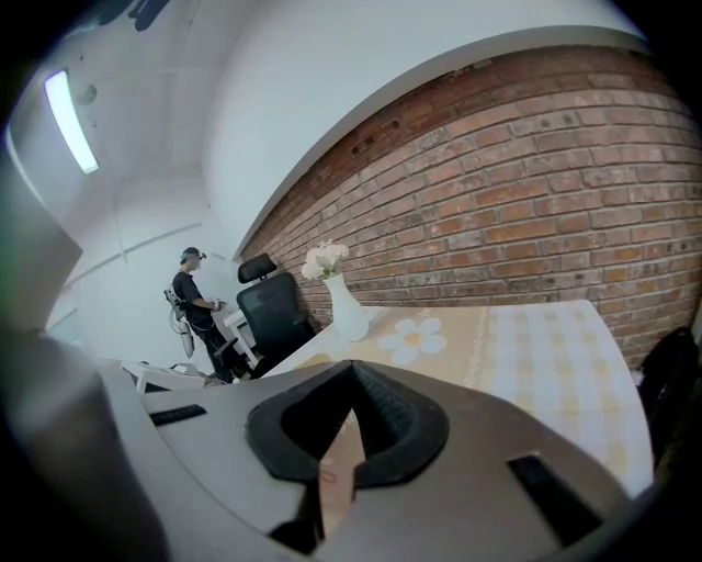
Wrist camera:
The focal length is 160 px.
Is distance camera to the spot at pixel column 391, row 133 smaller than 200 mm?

No

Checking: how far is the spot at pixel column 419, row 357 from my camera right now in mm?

333

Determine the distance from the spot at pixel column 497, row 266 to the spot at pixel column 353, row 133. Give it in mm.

743

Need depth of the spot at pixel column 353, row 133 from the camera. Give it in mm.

555

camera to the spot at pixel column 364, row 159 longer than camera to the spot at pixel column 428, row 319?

Yes

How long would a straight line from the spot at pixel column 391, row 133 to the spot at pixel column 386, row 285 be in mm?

633

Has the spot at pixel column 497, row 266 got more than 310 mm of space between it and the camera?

Yes

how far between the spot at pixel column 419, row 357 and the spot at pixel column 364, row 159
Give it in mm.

712

